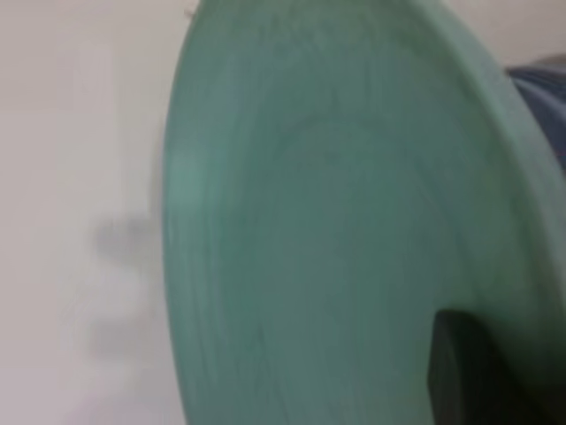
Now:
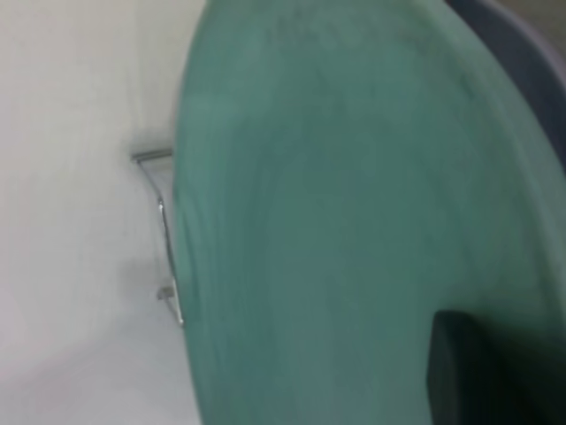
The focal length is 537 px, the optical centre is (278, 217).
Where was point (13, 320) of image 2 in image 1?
[168, 359]
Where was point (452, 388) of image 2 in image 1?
on the gripper
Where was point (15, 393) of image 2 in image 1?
out of view
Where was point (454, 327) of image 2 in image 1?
on the gripper
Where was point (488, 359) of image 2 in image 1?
on the gripper
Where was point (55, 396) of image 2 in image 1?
out of view
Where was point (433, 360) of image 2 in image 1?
on the gripper
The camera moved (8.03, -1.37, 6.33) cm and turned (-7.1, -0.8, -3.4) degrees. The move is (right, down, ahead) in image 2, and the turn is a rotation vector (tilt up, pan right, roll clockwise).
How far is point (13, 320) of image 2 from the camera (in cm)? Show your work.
Same point in image 1: (168, 359)
Lens distortion: small
With the camera's turn undone = (168, 359) rotated by (7.1, 0.8, 3.4) degrees = (172, 283)
Disparity in x = 172 - 13 = 159 px
Pixels from centre = 172 - 278 = -106 px
Depth = (focal length × move right - pixels from centre × move ahead) / disparity = (537 × 8.03 - (-106) × 6.33) / 159 = (4312.11 - (-670.98)) / 159 = 4983.09 / 159 = 31.3 cm
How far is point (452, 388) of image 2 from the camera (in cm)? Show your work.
Same point in image 1: it moves with the camera, so can't triangulate
Estimated depth ≈ 10.3 cm
